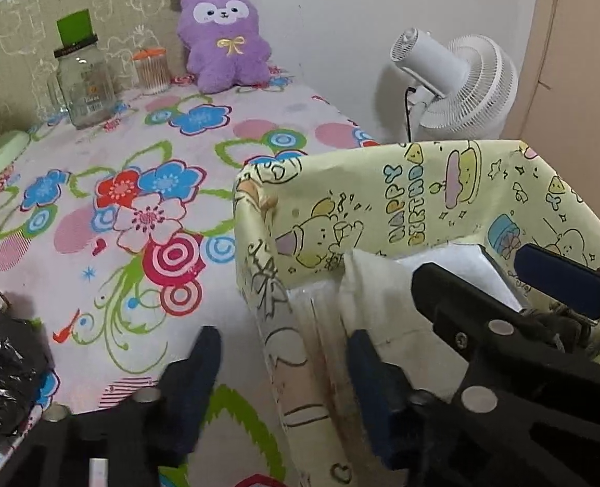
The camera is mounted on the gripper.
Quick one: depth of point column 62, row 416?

That's 5.7cm.

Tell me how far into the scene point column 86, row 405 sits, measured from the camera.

Somewhere near 14.4cm.

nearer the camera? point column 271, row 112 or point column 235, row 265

Point column 235, row 265, I think.

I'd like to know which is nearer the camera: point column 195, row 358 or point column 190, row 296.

The nearer one is point column 195, row 358.

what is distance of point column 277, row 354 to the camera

The camera is 8.0cm from point column 277, row 354.

